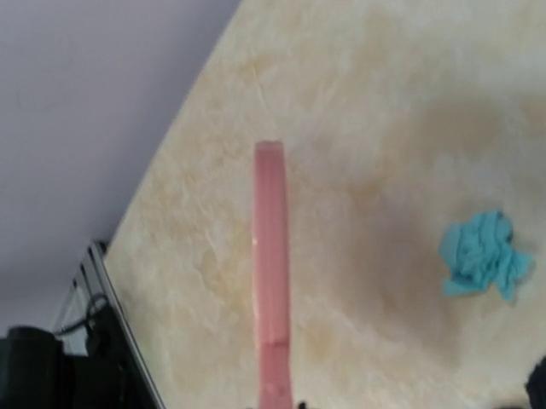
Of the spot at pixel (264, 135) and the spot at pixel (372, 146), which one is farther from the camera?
The spot at pixel (264, 135)
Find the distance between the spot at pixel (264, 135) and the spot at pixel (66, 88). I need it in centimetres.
About 25.6 cm
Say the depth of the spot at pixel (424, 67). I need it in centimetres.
About 27.2 cm
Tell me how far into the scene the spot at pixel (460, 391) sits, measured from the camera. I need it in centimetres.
About 20.5 cm
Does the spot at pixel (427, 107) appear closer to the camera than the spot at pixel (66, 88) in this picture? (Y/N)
Y
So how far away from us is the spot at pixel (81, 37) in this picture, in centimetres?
About 44.3 cm
